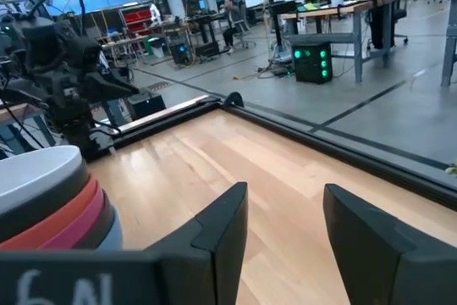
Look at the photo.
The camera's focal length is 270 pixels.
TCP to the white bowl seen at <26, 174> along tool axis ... 0.182 m.
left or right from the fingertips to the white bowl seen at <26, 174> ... Left.
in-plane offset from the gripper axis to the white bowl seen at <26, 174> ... Left by 0.281 m and down by 0.078 m.
